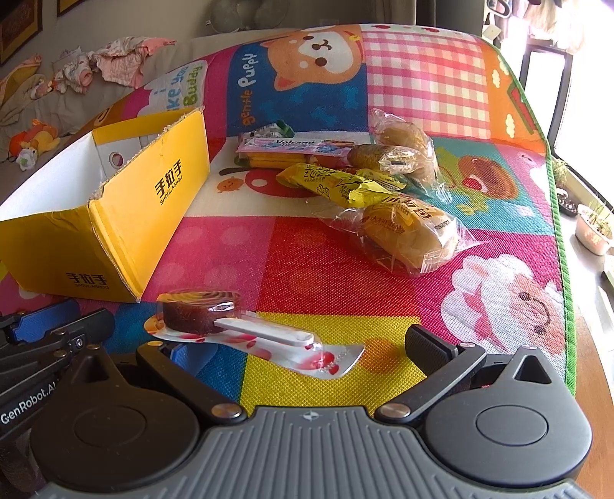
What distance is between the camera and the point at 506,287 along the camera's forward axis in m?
0.177

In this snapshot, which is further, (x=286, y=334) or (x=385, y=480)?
(x=286, y=334)

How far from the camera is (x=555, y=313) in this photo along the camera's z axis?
15.8 cm

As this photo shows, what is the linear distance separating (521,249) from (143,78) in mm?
1292

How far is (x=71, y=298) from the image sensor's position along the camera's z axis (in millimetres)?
161

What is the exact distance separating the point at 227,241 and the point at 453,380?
0.181 metres

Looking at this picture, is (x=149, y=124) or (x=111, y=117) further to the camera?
(x=111, y=117)

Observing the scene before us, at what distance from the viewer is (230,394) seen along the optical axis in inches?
5.02

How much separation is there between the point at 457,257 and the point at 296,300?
0.411 feet

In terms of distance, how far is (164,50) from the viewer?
787 millimetres

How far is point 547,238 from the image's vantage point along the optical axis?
0.220 meters

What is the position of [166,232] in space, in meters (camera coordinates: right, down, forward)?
(-0.112, -0.021, 0.200)

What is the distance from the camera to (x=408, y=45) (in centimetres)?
32.5

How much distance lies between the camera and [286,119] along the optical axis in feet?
1.156

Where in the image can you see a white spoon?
(238, 326)

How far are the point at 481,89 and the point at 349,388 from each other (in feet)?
1.475

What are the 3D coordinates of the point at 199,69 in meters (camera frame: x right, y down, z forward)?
(-0.177, -0.300, 0.354)

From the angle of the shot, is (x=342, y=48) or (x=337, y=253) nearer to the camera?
(x=337, y=253)
